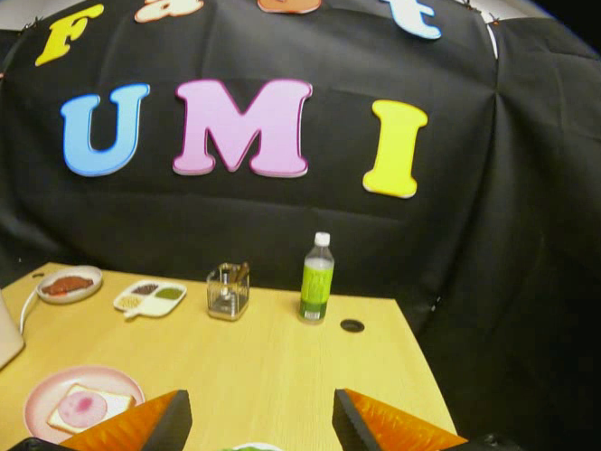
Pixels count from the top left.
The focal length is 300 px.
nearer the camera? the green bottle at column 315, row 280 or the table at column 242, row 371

Looks like the table.

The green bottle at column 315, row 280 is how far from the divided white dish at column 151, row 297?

Approximately 39.1 centimetres.

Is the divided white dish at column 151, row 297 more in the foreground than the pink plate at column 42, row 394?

No

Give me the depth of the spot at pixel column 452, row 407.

It's 71.0 centimetres away.

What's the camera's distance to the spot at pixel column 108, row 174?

It's about 73.7 centimetres away.

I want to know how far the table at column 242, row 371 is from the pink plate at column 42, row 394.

Looks like 34.0 centimetres.

